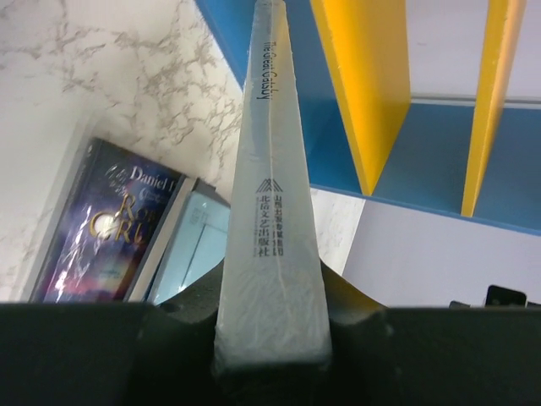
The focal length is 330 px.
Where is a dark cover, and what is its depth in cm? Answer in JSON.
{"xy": [121, 192], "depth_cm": 29.1}
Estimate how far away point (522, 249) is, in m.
0.745
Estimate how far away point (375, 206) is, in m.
0.932
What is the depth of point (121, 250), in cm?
30.3
